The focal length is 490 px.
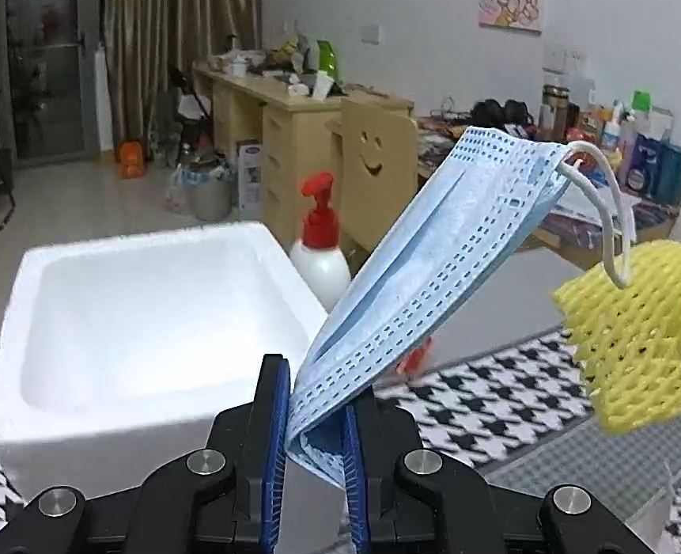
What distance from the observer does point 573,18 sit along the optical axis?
1179 millimetres

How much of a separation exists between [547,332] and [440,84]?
4.987 feet

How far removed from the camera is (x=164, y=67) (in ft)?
10.453

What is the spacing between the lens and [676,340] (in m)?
0.155

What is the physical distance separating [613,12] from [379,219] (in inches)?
35.83

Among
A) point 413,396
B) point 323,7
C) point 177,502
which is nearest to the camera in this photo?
point 177,502

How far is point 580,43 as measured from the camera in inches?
46.79

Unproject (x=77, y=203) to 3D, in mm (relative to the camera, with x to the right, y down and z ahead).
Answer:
(-1595, -425, 2625)

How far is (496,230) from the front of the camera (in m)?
0.100

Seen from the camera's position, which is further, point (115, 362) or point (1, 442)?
point (115, 362)

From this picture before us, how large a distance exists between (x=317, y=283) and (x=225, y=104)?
2558mm

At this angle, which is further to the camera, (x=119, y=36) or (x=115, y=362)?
(x=119, y=36)

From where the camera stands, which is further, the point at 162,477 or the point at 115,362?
the point at 115,362

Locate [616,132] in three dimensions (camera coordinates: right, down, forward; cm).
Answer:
(73.2, -36.3, 109.2)

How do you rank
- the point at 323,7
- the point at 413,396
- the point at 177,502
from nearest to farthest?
1. the point at 177,502
2. the point at 413,396
3. the point at 323,7

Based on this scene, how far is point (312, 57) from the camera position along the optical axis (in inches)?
104.47

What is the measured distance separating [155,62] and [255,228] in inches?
135.39

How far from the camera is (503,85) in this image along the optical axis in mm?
1515

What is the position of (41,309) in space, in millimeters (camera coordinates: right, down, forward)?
(-174, 22, 246)

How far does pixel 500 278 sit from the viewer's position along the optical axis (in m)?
0.632

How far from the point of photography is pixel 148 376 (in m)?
0.338

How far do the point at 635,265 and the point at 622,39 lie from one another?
127.8 cm
